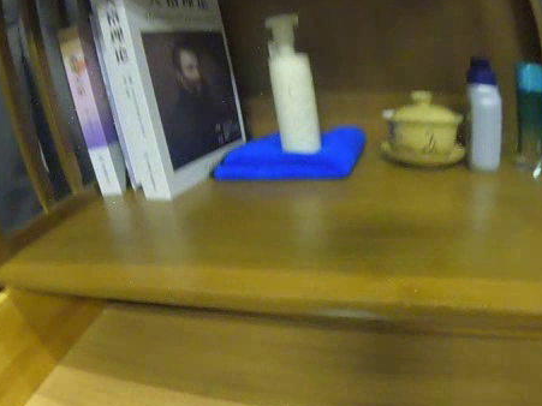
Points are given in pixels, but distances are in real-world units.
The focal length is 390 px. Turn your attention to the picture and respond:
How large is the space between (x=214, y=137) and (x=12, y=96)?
228 millimetres

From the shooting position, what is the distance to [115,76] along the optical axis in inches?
13.70

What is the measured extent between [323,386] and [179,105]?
0.332 metres

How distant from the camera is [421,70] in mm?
466

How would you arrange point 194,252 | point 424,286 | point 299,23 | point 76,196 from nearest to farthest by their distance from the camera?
1. point 424,286
2. point 194,252
3. point 76,196
4. point 299,23

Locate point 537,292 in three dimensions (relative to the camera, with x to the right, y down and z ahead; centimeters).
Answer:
(14.9, 4.4, 17.8)

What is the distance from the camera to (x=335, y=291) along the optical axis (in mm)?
201

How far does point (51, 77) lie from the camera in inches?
14.60

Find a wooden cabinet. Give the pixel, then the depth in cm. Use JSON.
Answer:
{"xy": [343, 251], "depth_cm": 24.3}

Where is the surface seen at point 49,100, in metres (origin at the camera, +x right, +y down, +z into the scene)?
(-0.229, -0.144, 0.370)

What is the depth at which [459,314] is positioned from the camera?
0.569 feet

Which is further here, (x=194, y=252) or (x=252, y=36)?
(x=252, y=36)

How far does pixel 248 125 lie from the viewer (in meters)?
0.552

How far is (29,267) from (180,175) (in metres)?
0.182

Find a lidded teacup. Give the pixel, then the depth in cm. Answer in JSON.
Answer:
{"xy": [424, 129], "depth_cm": 37.0}

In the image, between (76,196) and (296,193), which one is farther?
(76,196)

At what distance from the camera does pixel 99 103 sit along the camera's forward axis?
1.312 feet

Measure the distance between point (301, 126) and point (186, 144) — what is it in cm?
12.4

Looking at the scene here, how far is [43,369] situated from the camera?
0.970ft
